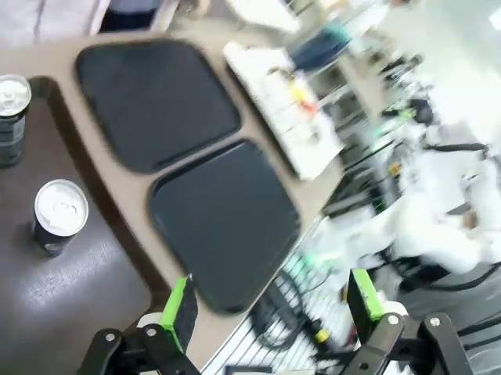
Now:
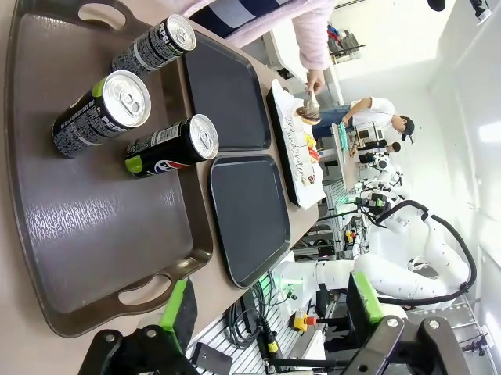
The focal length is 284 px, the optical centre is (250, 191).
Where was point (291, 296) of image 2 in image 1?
[332, 272]
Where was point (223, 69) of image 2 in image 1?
[149, 66]
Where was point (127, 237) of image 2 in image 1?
[65, 321]
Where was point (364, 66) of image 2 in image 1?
out of view
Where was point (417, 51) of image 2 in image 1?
out of view
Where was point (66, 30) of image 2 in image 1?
out of view
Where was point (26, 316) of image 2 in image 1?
out of view
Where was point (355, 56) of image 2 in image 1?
out of view
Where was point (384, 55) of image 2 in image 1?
out of view
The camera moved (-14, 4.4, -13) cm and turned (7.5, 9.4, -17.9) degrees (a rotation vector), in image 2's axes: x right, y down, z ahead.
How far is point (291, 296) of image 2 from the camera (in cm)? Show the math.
Match in image 1: (332, 272)
Lens distortion: too large to triangulate
Estimated depth ≈ 110.8 cm
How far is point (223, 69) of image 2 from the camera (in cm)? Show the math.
Match in image 1: (149, 66)
Lens distortion: too large to triangulate
Estimated depth ≈ 62.6 cm
